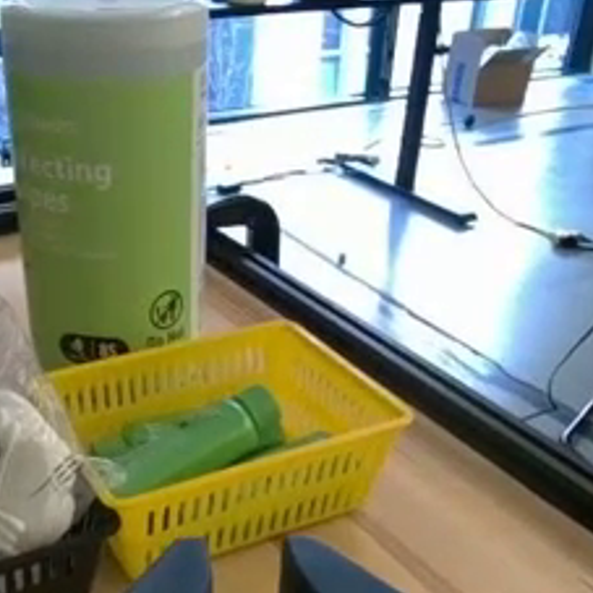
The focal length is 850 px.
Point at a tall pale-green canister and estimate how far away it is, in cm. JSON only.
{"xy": [103, 43], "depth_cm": 39.0}
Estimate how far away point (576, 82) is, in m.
5.089
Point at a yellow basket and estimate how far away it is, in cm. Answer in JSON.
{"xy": [244, 502], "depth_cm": 37.1}
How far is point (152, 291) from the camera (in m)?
0.467
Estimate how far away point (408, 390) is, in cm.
50.7
